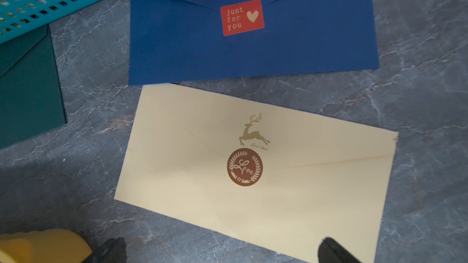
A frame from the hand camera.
<question>Please find the distance between the beige envelope at (250, 204) and the gripper's fingertips. In inches, please.</question>
<answer>Roughly 3.1 in.</answer>
<question>Robot, is the navy envelope at (250, 51) under 3 in from your finger tips?</question>
<answer>no</answer>
<question>Compute the distance from the fingertips to the basket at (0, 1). In inches, please.</question>
<answer>That's about 9.7 in.</answer>
